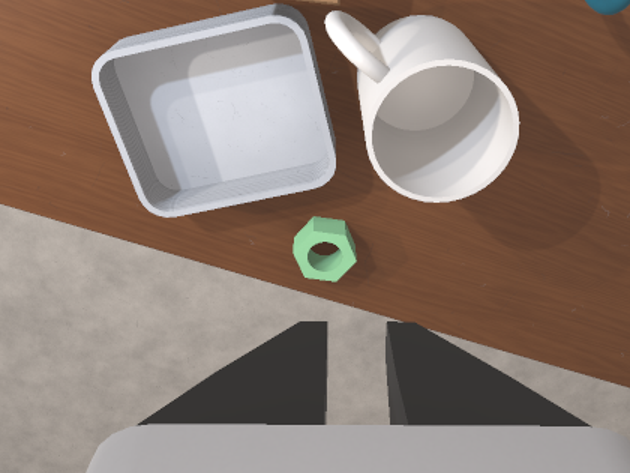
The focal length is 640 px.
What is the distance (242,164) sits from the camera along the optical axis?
426 mm

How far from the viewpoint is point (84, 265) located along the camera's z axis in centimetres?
143.3

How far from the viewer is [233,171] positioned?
42.9cm

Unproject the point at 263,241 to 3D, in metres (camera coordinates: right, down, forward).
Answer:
(-0.037, 0.003, 0.460)

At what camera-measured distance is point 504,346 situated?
509mm

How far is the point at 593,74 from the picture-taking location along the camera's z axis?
1.287 ft

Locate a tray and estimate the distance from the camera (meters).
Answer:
(218, 110), 0.406 meters

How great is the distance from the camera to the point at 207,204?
408 mm

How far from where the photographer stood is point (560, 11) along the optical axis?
372 millimetres

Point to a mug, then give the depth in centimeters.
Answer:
[429,110], 40.2 centimeters

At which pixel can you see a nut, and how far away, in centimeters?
(324, 262), 45.9 centimeters

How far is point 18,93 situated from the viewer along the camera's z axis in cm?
40.6
